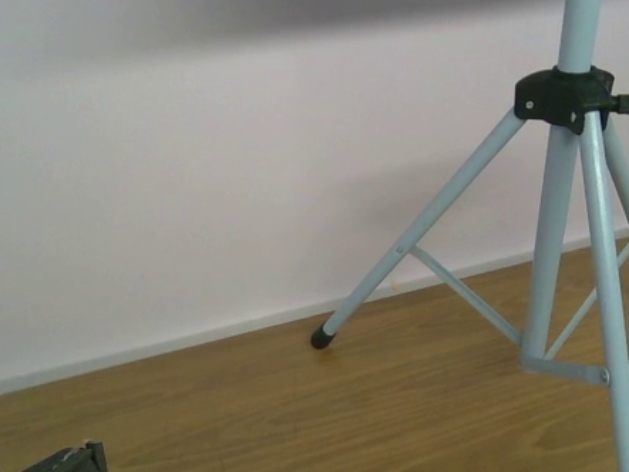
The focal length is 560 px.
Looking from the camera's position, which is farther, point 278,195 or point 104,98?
point 278,195

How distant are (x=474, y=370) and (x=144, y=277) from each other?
0.329 metres

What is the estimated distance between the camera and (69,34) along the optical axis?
44.6 centimetres

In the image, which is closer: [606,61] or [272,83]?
[272,83]

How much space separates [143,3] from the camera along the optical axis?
1.468ft

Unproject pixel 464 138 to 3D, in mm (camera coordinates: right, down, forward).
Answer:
(153, -99, 567)

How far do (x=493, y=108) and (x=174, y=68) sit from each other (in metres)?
0.305

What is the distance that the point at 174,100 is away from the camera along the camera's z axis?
48.7 cm

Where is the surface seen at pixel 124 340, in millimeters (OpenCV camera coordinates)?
(-195, 109, 586)

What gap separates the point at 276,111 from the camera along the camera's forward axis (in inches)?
20.13

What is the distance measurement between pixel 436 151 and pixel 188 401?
1.118 ft

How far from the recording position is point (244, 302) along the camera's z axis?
1.964 feet

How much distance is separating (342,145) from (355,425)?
0.259 meters

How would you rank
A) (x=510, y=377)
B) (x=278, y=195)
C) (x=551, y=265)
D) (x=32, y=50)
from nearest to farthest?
(x=551, y=265), (x=32, y=50), (x=510, y=377), (x=278, y=195)

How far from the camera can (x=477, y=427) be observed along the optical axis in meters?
0.441

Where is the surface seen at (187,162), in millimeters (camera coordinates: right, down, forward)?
(-112, -64, 515)

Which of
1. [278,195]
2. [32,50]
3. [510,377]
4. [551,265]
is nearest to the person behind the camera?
[551,265]

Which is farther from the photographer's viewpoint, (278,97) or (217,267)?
(217,267)

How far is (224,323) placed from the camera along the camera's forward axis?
605mm

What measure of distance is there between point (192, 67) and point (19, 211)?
19.5cm

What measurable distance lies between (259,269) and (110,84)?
221mm

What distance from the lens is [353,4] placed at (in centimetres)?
48.2

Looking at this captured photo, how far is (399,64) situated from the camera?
0.516 meters
